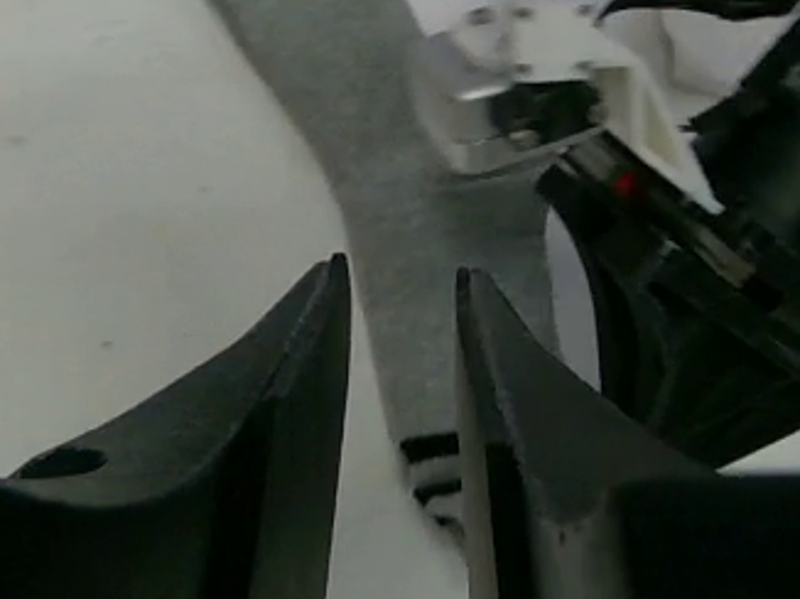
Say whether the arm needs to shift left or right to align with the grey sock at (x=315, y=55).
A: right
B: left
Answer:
B
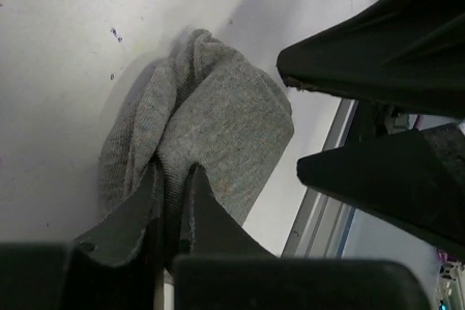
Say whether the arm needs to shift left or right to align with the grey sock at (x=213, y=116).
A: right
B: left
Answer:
A
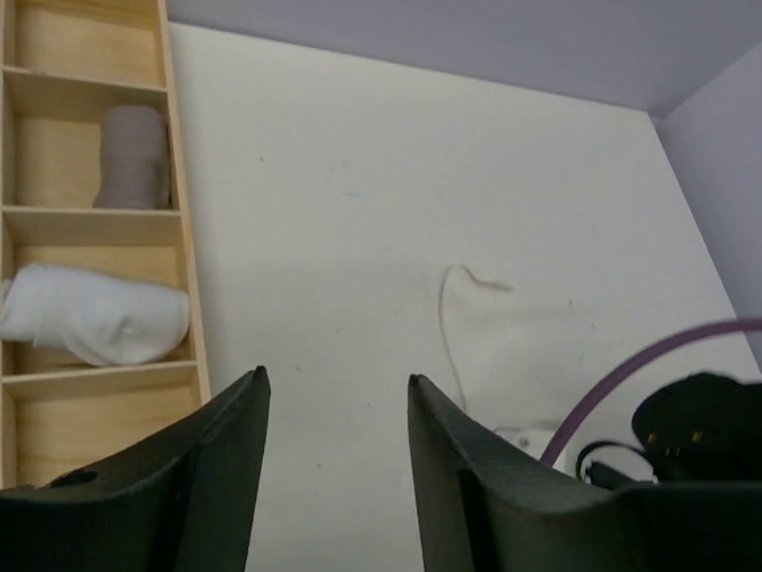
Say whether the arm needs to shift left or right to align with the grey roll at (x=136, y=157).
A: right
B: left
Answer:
B
